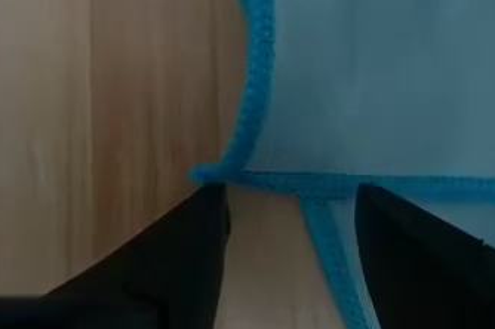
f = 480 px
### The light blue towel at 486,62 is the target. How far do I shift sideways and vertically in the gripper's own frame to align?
4.9 cm right, then 2.9 cm up

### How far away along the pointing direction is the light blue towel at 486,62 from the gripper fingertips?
approximately 2.4 cm

